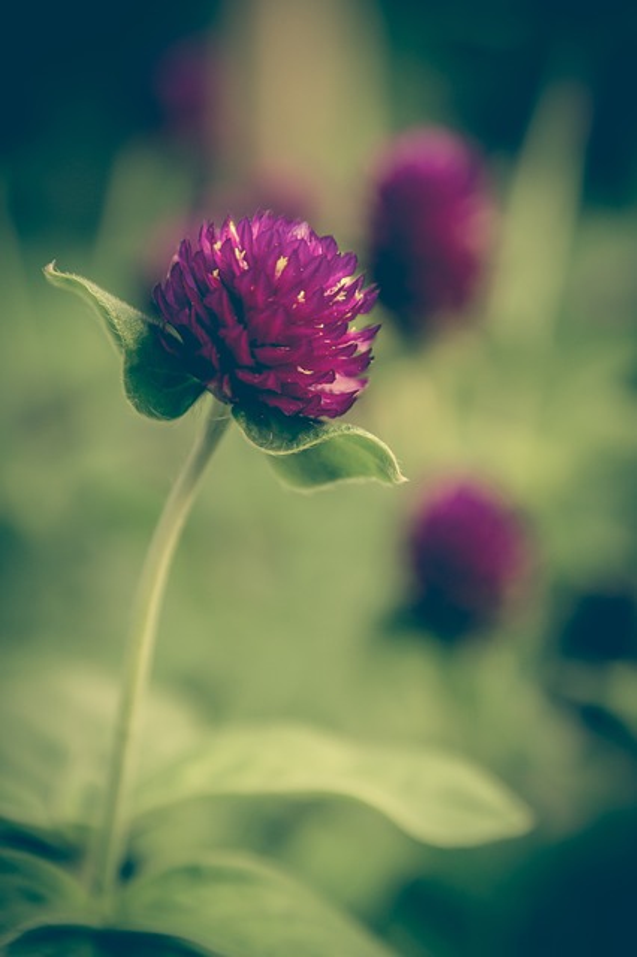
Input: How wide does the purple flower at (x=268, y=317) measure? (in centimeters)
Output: 2.2 cm
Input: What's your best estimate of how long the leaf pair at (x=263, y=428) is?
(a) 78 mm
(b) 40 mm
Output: (b)
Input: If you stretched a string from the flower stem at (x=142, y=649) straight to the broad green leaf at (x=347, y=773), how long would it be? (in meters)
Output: 0.028 m
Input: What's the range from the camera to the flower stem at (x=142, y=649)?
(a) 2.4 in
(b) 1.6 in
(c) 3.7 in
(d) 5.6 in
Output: (d)
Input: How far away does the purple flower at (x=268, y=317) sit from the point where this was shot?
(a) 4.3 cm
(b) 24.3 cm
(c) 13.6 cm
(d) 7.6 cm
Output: (c)
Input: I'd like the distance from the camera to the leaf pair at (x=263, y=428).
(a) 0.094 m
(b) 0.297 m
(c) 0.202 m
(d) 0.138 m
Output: (d)
